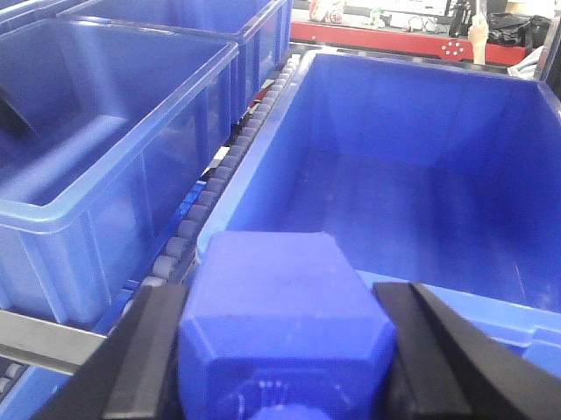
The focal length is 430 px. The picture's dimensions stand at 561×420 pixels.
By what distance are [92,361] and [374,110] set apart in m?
0.672

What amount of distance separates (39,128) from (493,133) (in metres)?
0.745

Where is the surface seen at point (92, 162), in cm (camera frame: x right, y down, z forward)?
(-29.8, -5.2, 69.6)

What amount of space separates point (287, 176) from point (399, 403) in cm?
51.6

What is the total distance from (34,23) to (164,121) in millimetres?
417

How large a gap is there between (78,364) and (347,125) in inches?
20.09

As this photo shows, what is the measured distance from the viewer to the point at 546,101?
586 mm

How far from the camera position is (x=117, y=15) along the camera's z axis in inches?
36.06

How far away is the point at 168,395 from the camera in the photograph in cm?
7.5

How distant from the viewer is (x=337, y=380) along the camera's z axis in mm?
74

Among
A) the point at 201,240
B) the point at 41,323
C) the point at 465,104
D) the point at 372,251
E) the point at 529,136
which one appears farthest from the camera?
the point at 465,104

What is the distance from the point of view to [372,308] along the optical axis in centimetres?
8.2

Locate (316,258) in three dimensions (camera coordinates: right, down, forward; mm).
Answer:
(9, 15, 105)

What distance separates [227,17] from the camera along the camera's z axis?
1.081 metres

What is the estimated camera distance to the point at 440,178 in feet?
2.321

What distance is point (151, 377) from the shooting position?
0.241 ft

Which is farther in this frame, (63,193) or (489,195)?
(489,195)

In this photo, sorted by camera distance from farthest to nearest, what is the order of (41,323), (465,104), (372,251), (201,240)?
(465,104) > (372,251) > (41,323) > (201,240)

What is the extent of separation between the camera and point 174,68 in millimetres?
738

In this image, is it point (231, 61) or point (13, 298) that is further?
point (231, 61)

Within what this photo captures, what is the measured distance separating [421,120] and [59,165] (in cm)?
57.3

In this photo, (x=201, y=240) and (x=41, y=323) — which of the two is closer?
(x=201, y=240)

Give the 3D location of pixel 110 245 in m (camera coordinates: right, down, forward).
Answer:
(-0.172, 0.051, 0.444)
